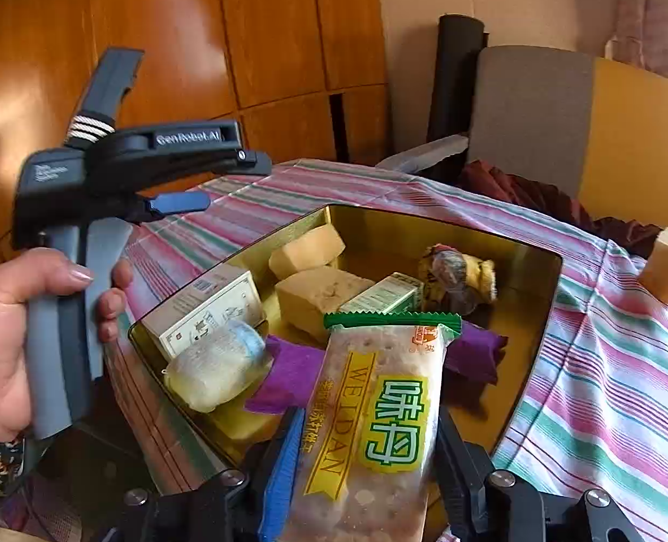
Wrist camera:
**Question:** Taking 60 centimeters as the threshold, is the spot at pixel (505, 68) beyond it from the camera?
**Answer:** yes

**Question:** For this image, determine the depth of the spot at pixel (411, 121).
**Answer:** 135.3 centimeters

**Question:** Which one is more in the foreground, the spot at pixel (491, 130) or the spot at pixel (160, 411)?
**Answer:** the spot at pixel (160, 411)

